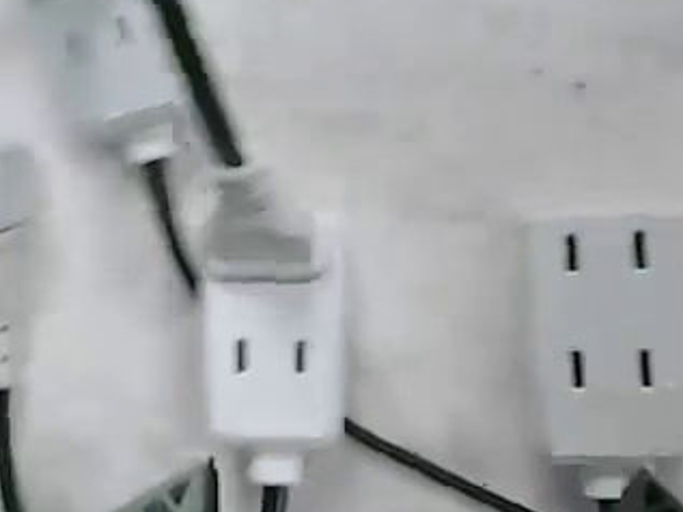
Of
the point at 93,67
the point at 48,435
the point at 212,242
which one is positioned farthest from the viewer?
the point at 48,435

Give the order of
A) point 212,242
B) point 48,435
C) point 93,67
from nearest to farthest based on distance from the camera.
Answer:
point 212,242
point 93,67
point 48,435

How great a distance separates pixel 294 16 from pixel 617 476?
4.83 inches

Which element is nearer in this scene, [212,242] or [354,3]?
[212,242]

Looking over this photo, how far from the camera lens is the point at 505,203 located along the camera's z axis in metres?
0.21

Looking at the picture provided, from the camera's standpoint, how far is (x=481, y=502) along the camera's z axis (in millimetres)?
209

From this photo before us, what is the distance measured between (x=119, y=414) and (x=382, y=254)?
74 mm

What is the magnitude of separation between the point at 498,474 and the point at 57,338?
11.0 cm

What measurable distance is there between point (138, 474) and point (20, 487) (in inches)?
1.28

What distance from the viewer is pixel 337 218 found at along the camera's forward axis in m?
0.22

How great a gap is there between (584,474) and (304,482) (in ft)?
0.20

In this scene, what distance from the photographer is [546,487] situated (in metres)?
0.21

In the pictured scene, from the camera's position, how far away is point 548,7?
21.1cm

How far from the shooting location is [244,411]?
19.3 centimetres

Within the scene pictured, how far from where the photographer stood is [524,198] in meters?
0.21

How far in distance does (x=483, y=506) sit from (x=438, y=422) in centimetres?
2.0

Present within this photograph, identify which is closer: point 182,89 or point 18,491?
point 182,89

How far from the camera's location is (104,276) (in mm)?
232

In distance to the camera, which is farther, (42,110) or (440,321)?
(42,110)

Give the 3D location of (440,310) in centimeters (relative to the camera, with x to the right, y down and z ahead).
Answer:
(2.2, 1.2, 21.3)

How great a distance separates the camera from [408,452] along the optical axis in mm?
212

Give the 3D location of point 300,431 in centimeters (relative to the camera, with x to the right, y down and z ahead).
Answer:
(-0.8, 3.5, 19.2)

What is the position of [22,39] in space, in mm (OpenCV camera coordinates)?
(-79, -54, 240)
